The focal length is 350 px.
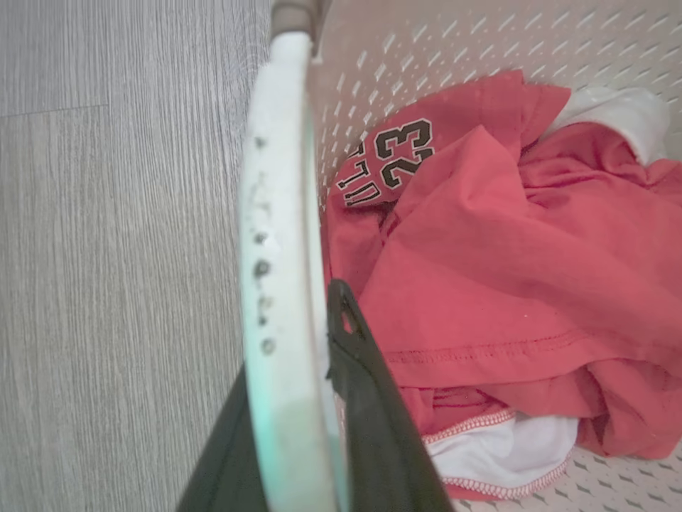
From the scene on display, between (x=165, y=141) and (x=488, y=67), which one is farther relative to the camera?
(x=165, y=141)

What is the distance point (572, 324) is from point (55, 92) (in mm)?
351

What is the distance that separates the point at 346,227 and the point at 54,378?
21.5cm

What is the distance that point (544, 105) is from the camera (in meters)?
0.19

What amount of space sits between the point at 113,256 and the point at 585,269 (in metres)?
0.27

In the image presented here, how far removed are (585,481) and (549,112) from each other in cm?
19.5

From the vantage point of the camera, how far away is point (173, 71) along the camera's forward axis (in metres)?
0.24

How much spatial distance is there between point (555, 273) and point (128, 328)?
0.24 meters

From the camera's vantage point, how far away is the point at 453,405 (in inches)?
6.73

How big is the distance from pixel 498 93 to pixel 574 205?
0.07 m

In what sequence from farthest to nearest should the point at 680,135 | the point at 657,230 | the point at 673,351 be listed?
1. the point at 680,135
2. the point at 657,230
3. the point at 673,351

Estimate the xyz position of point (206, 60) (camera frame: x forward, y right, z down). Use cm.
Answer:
(24.8, -10.1, -14.7)

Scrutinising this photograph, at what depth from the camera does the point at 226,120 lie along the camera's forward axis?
0.809 ft

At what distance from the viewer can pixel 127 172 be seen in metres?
0.23

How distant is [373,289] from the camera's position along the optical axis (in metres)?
0.16

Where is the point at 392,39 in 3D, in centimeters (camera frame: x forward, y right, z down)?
(14.4, 2.2, -9.2)

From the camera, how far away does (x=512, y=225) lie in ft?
0.46

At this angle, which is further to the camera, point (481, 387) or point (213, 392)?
point (213, 392)

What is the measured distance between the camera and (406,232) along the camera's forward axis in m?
0.16

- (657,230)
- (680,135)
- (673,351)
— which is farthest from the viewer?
(680,135)

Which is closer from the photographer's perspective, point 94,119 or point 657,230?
point 657,230

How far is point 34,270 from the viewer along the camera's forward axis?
220 mm

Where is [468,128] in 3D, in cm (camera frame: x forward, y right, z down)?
(18.0, 6.6, -6.6)
